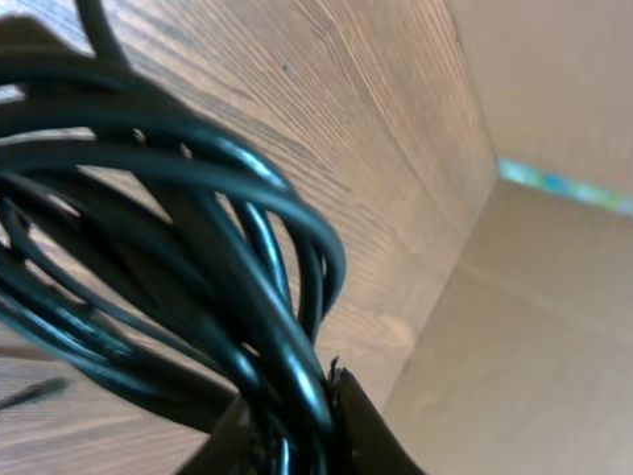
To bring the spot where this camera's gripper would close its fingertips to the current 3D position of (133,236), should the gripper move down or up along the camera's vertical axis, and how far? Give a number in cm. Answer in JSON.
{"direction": "up", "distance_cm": 3.4}

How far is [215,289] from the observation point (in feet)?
0.264

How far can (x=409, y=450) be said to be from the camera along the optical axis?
2.783 feet

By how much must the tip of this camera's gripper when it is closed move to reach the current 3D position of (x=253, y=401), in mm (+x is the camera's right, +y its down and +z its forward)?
(-9, -5, -19)

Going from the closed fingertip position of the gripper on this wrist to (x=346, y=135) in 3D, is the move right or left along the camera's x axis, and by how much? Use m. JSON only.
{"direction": "right", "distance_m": 0.033}

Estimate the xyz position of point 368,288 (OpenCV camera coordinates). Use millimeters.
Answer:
(76, 74, 630)

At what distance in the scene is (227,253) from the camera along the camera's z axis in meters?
0.078

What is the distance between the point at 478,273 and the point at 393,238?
0.345m

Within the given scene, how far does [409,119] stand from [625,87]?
250mm

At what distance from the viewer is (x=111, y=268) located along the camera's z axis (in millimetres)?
88

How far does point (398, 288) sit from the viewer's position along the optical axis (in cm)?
72.1

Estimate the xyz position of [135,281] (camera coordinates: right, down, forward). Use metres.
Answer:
(-0.038, 0.009, 0.089)

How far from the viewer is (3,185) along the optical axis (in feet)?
0.288

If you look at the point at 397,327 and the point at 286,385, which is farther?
the point at 397,327

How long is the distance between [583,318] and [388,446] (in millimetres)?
865

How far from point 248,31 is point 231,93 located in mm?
46

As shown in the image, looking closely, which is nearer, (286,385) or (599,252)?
(286,385)

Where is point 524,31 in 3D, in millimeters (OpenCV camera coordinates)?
(241, -240, 497)

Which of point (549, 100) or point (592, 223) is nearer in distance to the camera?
point (549, 100)

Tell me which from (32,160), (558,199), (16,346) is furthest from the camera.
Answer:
(558,199)

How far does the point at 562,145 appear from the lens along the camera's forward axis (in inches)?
26.96

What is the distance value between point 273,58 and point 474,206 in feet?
2.094

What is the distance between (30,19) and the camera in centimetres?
21.0

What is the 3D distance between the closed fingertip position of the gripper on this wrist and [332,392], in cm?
1.4

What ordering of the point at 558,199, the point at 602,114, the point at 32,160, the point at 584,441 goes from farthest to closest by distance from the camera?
the point at 558,199, the point at 584,441, the point at 602,114, the point at 32,160

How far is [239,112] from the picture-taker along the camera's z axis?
335 millimetres

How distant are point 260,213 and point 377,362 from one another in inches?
28.84
